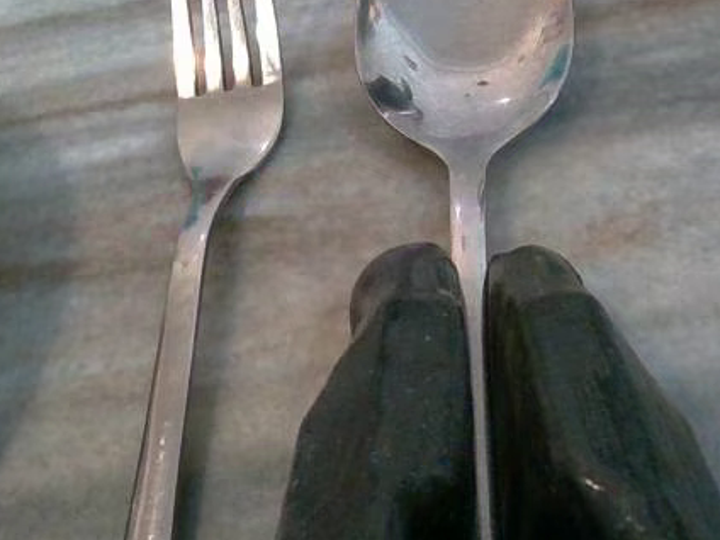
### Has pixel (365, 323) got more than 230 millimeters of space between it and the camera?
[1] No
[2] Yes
1

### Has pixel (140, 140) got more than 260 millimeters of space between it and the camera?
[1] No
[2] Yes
1

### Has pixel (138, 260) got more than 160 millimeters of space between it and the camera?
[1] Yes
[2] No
2

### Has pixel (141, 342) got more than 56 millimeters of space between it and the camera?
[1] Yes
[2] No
1

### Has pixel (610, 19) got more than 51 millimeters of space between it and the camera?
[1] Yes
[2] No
1

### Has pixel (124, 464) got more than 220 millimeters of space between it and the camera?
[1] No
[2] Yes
1

